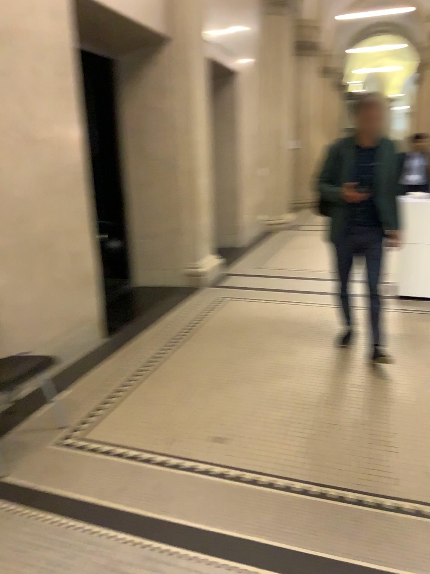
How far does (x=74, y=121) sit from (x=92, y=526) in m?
2.69

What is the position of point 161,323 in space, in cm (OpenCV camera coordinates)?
(-51, 35, 447)

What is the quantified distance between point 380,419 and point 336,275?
1.29 meters

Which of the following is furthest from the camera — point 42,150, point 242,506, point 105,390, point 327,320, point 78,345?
point 327,320

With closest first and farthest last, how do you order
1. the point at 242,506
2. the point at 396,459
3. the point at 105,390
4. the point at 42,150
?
the point at 242,506 < the point at 396,459 < the point at 105,390 < the point at 42,150

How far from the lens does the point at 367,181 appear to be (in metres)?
3.38

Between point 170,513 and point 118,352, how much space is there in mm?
1906

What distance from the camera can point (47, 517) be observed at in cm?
208

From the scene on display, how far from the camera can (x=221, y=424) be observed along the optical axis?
2768 millimetres

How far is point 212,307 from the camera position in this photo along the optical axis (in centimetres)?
488

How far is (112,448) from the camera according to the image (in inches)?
100

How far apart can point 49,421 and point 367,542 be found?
6.12ft

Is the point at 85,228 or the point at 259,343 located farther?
the point at 259,343

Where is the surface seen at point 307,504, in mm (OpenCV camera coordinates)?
(397, 956, 2094)

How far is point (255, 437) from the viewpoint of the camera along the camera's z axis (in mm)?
2621

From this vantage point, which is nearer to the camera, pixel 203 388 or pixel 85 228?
pixel 203 388

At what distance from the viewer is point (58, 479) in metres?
2.31

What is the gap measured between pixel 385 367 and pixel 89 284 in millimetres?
2307

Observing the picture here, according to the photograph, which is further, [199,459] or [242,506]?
[199,459]

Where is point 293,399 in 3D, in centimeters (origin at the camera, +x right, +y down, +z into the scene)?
(49, 72, 303)

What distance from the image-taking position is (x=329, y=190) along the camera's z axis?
3451 mm

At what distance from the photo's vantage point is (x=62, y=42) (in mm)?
3354

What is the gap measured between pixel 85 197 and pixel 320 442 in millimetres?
2405
